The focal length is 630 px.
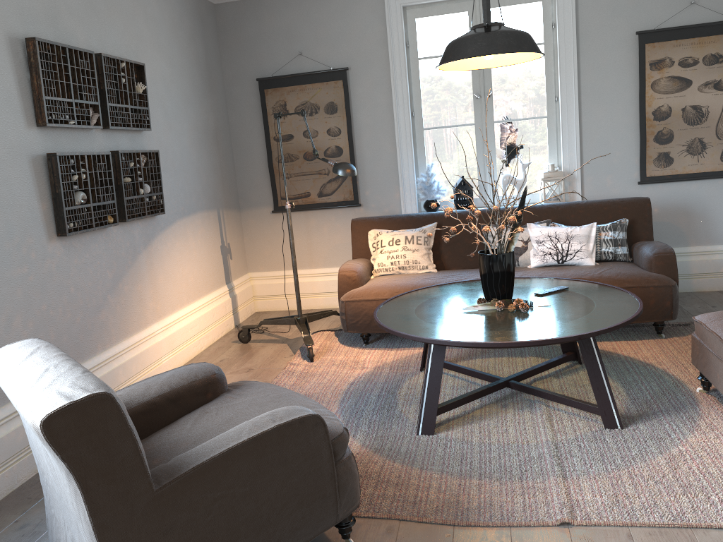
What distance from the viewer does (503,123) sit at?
16.5ft

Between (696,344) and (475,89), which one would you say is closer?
(696,344)

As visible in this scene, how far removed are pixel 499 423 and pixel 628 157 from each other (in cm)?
290

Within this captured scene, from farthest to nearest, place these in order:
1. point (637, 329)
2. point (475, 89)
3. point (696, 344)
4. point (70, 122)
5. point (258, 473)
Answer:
1. point (475, 89)
2. point (637, 329)
3. point (70, 122)
4. point (696, 344)
5. point (258, 473)

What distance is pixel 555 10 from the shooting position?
4823mm

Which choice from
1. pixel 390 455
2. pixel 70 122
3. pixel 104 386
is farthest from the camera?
pixel 70 122

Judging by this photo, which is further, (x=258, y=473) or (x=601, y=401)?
(x=601, y=401)

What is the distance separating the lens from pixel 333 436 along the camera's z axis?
6.45ft

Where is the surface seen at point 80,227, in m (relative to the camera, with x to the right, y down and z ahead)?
(-1.47, -0.21, 3.27)

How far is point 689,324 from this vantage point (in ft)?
13.4

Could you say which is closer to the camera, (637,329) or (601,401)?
(601,401)

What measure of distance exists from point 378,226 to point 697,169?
247 centimetres

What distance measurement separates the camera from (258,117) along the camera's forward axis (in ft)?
17.5

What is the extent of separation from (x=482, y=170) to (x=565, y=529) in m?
3.48

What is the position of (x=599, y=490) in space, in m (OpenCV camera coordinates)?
(0.87, 0.81, 2.27)

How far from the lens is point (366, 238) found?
4729 mm

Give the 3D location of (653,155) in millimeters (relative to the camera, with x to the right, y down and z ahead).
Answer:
(2239, -854, 4802)

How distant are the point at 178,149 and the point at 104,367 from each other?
5.67ft

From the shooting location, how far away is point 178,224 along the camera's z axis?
4.40m

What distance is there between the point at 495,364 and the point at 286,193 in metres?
1.81

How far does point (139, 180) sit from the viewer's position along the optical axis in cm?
382

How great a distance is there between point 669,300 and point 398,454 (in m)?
2.09

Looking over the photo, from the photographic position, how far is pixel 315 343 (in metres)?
4.32
